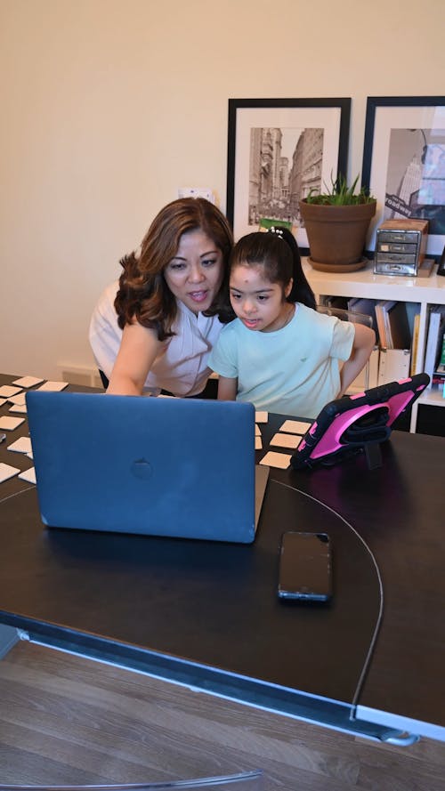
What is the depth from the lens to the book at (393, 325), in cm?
270.5
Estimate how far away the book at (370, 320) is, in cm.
271.3
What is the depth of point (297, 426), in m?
1.622
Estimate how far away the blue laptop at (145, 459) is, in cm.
115.1
